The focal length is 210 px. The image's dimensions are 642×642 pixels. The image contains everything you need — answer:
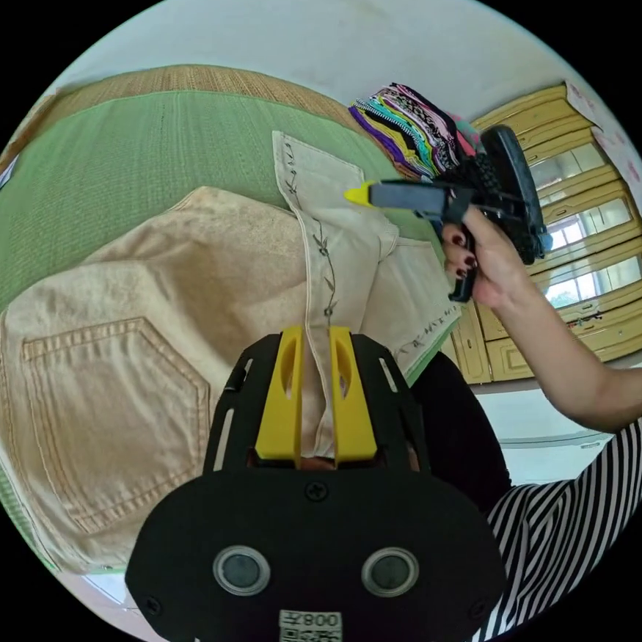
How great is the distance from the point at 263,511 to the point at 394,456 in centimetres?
4.4

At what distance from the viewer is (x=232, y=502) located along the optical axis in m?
0.039

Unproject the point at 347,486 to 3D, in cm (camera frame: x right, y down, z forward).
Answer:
(0.7, 4.5, 4.5)

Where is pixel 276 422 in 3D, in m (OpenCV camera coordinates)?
(-0.016, 0.037, 0.068)

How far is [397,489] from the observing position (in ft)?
0.141

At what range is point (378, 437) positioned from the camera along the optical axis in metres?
0.063

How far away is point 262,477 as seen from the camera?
0.047 meters

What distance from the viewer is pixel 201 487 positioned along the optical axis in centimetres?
4.1

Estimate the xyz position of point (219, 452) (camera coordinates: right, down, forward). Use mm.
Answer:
(-35, 45, 57)

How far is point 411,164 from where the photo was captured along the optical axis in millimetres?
733

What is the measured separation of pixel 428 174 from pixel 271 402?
3.908 feet

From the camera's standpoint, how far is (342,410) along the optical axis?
7.4 cm

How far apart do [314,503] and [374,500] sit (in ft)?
0.053

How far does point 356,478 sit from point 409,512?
0.060ft

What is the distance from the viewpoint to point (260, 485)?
0.145ft

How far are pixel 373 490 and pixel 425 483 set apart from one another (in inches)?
0.63

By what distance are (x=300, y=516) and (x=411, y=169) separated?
1134mm

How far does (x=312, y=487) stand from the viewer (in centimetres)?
4.5
